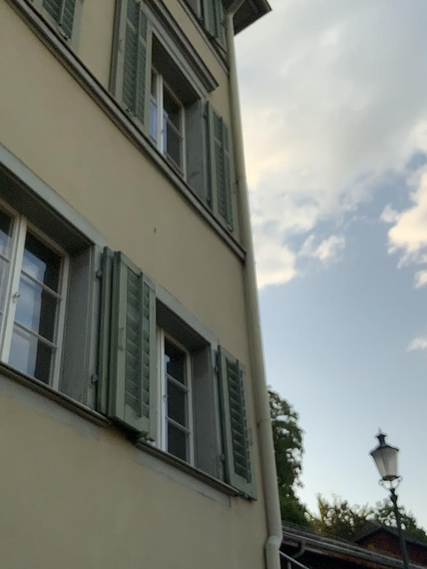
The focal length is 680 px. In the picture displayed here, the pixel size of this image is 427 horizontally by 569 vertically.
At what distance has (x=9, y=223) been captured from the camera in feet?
13.8

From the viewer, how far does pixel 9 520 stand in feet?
9.90

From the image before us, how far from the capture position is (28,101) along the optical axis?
4336mm

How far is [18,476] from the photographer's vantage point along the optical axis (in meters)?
3.16

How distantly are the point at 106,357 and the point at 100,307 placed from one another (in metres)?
0.35

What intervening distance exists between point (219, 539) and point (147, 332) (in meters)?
1.57

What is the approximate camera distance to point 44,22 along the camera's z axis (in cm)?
481

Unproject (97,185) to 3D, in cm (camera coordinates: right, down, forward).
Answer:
(-81, -69, 477)

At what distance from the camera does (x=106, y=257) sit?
4.44 m

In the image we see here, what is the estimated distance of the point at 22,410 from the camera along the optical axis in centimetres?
333

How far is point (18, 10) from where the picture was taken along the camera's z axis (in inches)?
180

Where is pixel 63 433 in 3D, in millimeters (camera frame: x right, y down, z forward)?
(-798, 788, 3550)

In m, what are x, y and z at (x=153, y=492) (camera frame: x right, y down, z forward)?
(-0.37, 1.30, 4.17)

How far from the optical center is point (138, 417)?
4.17 metres
